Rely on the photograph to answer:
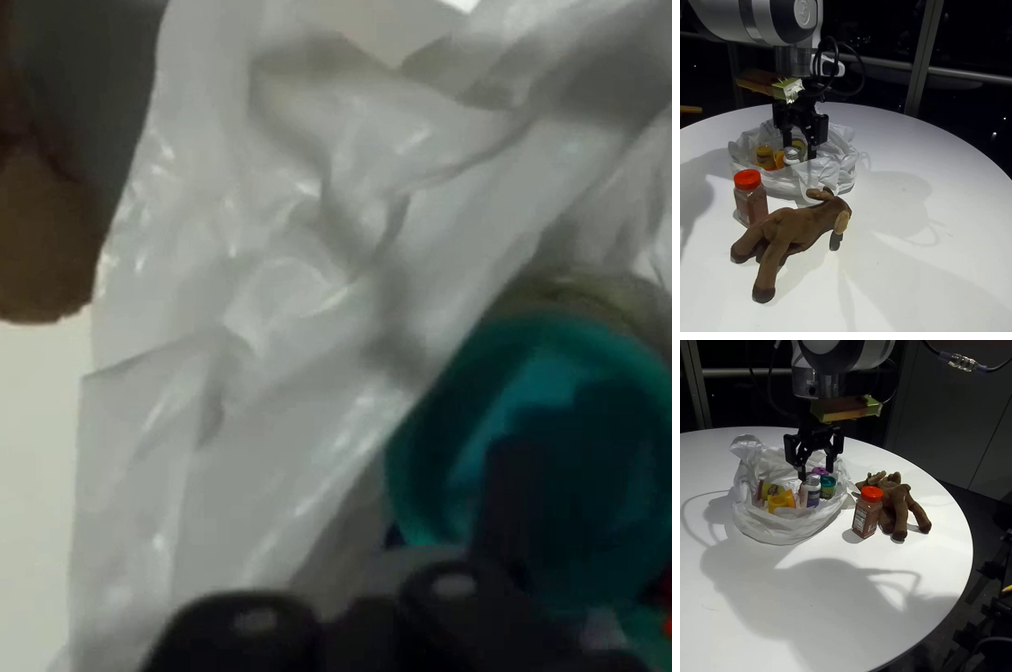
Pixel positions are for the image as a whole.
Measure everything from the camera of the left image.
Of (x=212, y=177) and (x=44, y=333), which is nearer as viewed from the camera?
(x=212, y=177)

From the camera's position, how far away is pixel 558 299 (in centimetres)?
19.6

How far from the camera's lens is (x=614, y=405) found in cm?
18.3

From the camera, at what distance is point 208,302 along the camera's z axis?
0.204m

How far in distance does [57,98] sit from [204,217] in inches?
2.11

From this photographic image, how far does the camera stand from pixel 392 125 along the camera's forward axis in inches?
6.52

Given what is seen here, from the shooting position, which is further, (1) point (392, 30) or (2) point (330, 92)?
(1) point (392, 30)

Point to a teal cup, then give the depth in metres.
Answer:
(584,439), 0.186 metres

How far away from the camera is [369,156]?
0.169 metres

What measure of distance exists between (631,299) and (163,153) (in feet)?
0.283

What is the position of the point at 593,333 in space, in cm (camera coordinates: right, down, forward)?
(3.9, 0.0, 18.0)

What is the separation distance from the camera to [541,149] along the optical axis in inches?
6.14

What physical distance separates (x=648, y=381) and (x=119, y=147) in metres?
0.119

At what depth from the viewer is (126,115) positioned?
9.63 inches

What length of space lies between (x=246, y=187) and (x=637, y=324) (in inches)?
2.72

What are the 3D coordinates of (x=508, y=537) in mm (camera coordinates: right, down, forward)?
(19, 22, 131)

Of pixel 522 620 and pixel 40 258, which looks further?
pixel 40 258

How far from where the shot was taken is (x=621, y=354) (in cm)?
18.0
